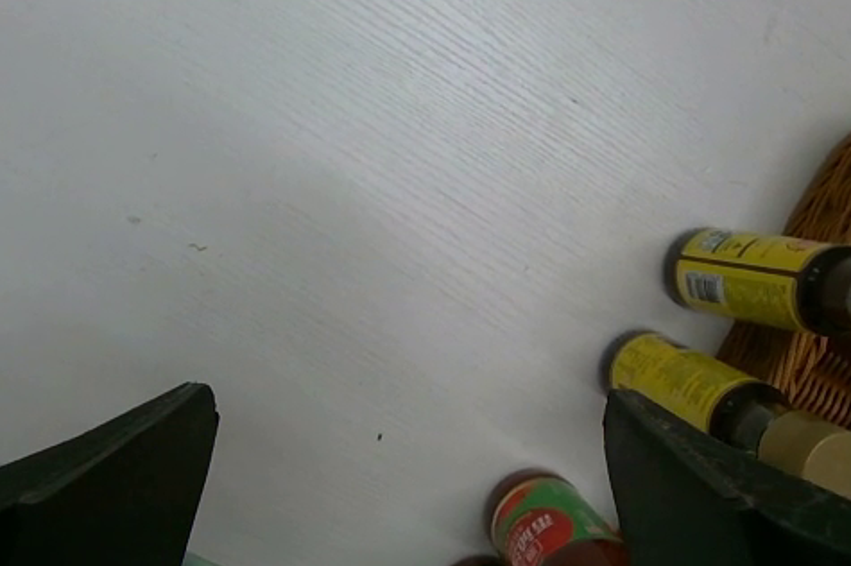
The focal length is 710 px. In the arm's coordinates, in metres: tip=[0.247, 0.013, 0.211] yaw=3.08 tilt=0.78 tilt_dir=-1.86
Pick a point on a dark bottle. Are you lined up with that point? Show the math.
Dark bottle: pixel (799, 285)
Spot straight below the gripper: (335, 304)
Error right in the picture ~ 0.171 m
Error up in the picture ~ 0.015 m
Picture right, in the arm's axes = (cos(yaw), sin(yaw)) = (cos(3.08), sin(3.08)) = (-0.998, 0.062)
Picture up, in the arm's axes = (-sin(yaw), cos(yaw)) = (-0.062, -0.998)
Move = error right * picture right + error up * picture up = 0.171 * (-0.998, 0.062) + 0.015 * (-0.062, -0.998) = (-0.172, -0.004) m
New position = tip + move = (0.247, 0.013) + (-0.172, -0.004) = (0.075, 0.009) m
Length of the move = sqrt((-0.172)**2 + (-0.004)**2) = 0.172 m
Lined up (within 0.02 m)? 0.172 >= 0.02, so no
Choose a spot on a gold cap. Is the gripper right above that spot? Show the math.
Gold cap: pixel (799, 443)
Spot straight below the gripper: (335, 304)
Error right in the picture ~ 0.142 m
Error up in the picture ~ -0.034 m
Picture right, in the arm's axes = (cos(yaw), sin(yaw)) = (cos(3.08), sin(3.08)) = (-0.998, 0.062)
Picture up, in the arm's axes = (-sin(yaw), cos(yaw)) = (-0.062, -0.998)
Move = error right * picture right + error up * picture up = 0.142 * (-0.998, 0.062) + (-0.034) * (-0.062, -0.998) = (-0.140, 0.043) m
New position = tip + move = (0.247, 0.013) + (-0.140, 0.043) = (0.107, 0.056) m
Length of the move = sqrt((-0.140)**2 + 0.043**2) = 0.146 m
Lined up (within 0.02 m)? 0.146 >= 0.02, so no
